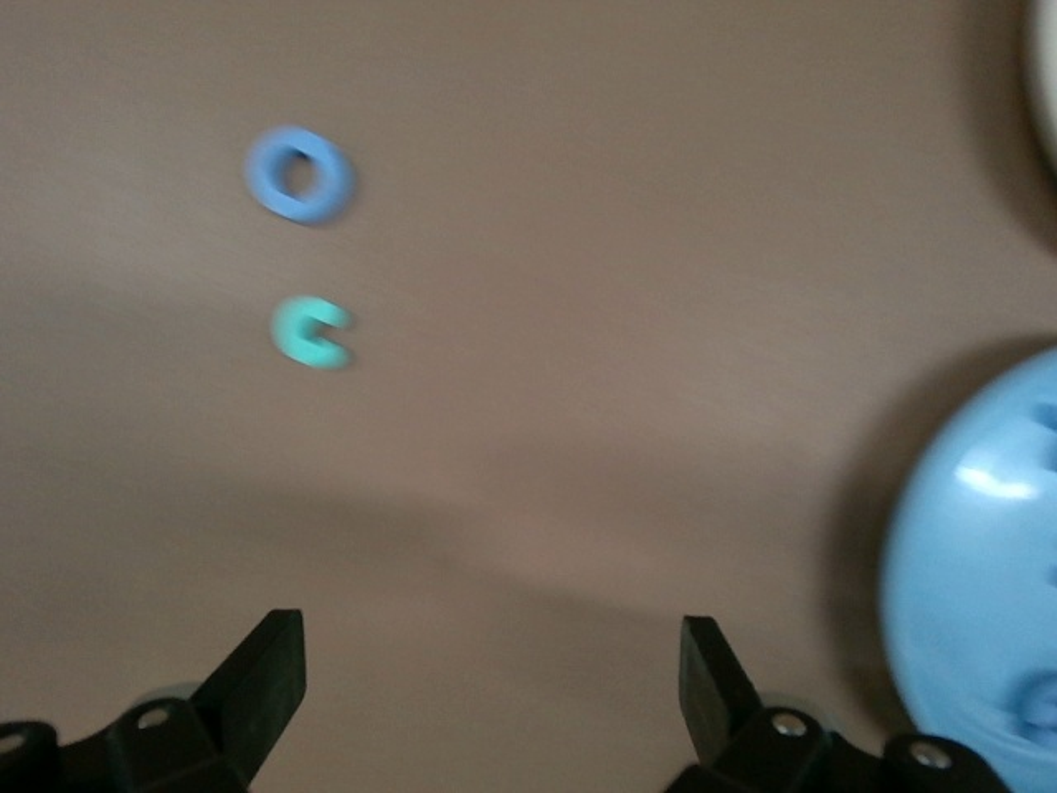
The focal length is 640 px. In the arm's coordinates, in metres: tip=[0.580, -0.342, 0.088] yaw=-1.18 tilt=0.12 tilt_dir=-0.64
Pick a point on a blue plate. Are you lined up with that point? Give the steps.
Blue plate: at (975, 564)
Spot straight below the gripper: (485, 552)
Gap right in the picture ≈ 0.209 m
Gap up in the picture ≈ -0.013 m
Picture right, in the arm's axes = (cos(yaw), sin(yaw)) = (cos(-1.18), sin(-1.18)) = (0.381, -0.925)
Picture up, in the arm's axes = (-sin(yaw), cos(yaw)) = (0.925, 0.381)
Move = gap right × picture right + gap up × picture up = 0.209 × (0.381, -0.925) + (-0.013) × (0.925, 0.381) = (0.068, -0.198) m
Target = tip + move = (0.580, -0.342) + (0.068, -0.198) = (0.648, -0.540) m
Length of the move = √(0.068² + (-0.198)²) = 0.209 m
Lined up (within 0.02 m)? 0.209 ≥ 0.02, so no
